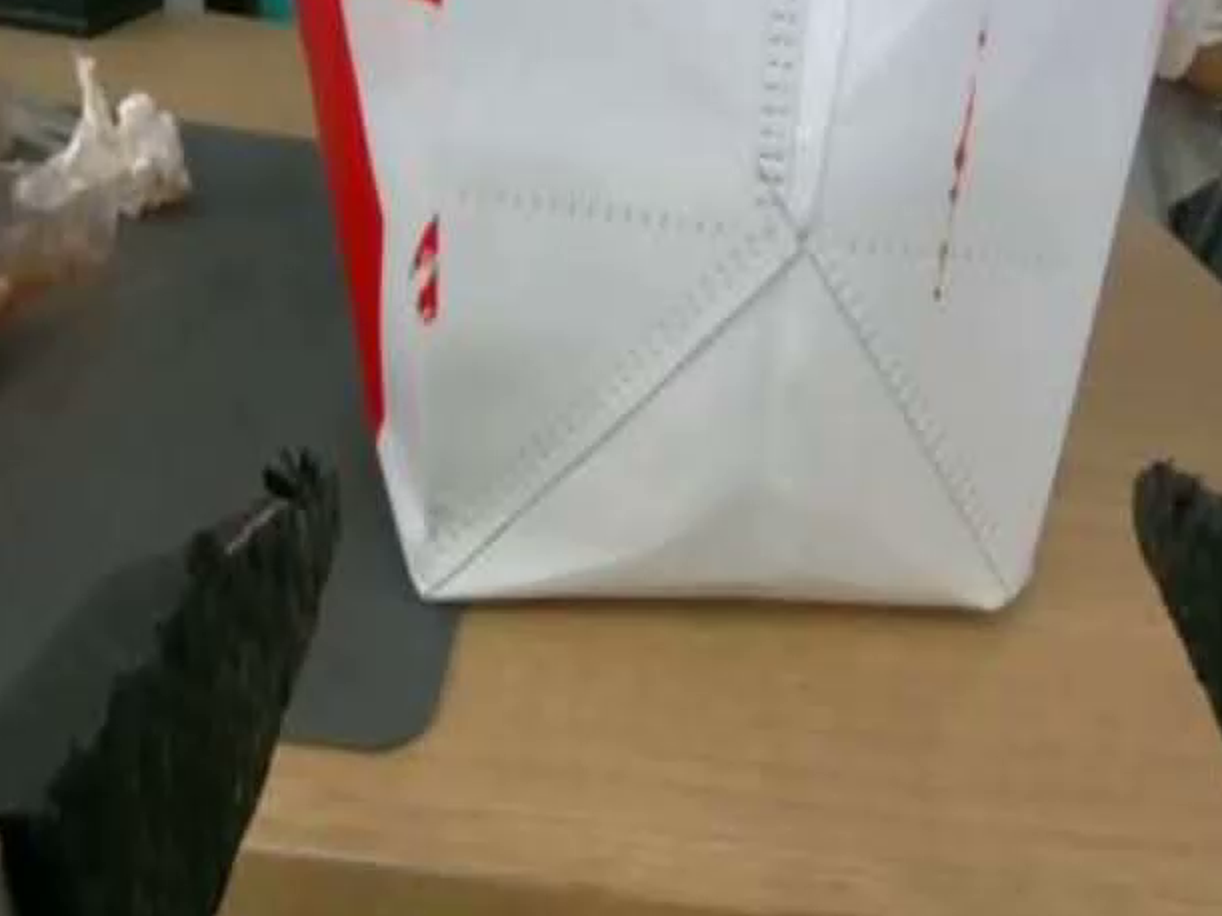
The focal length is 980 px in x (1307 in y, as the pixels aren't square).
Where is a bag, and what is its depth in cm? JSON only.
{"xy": [703, 177], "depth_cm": 26.1}
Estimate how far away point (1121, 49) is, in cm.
27.0
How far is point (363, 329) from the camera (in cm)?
30.4
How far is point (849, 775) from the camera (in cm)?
26.8
